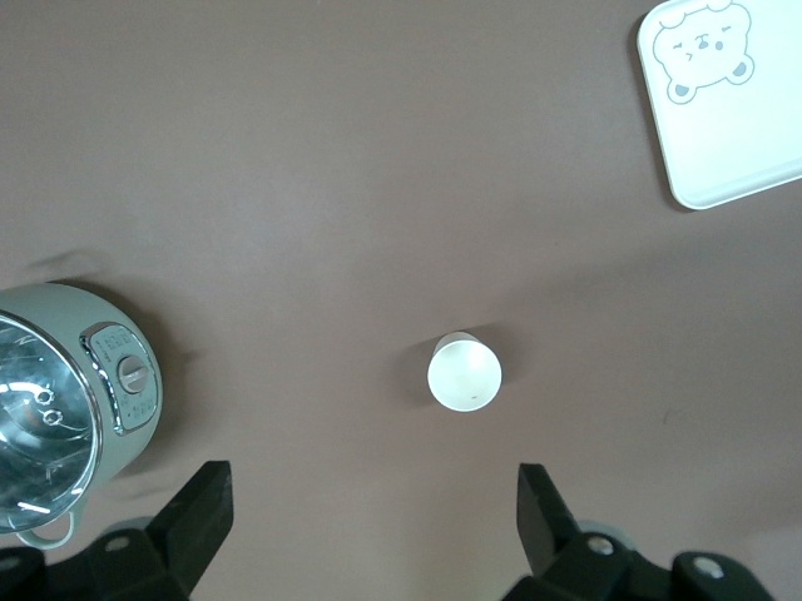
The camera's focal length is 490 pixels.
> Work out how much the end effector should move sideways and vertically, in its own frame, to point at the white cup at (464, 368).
Right 72 mm and down 35 mm
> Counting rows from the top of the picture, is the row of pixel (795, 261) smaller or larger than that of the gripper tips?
Smaller
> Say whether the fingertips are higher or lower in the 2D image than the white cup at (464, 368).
Lower
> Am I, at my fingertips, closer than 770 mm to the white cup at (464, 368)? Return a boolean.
True
